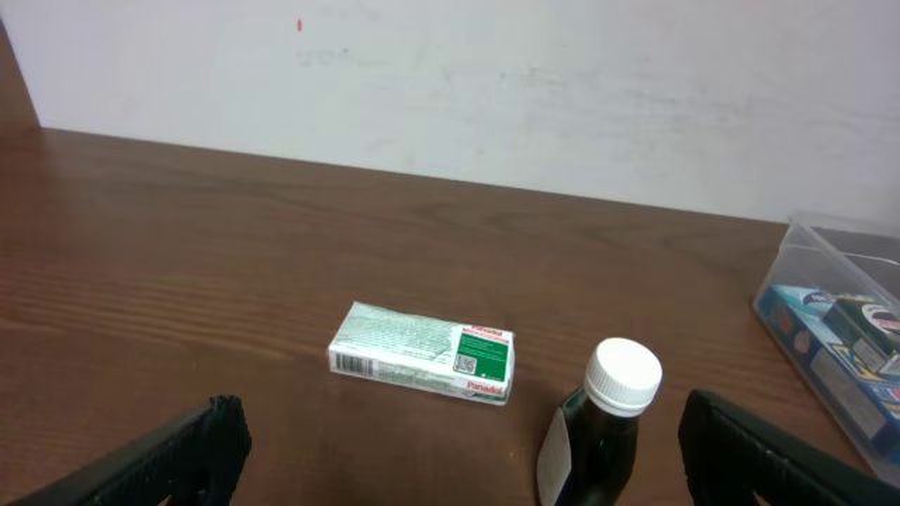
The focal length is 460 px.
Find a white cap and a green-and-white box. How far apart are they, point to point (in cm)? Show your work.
White cap: at (623, 377), depth: about 19.3 cm
Green-and-white box: at (408, 350), depth: about 30.4 cm
Gap across the image: about 10.3 cm
Depth gap = 30.4 - 19.3 = 11.1 cm
Total distance = sqrt(gap across the image^2 + depth gap^2) = sqrt(10.3^2 + 11.1^2) = 15.1 cm
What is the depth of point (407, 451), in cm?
27.0
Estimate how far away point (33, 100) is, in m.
0.602
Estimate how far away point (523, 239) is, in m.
0.507
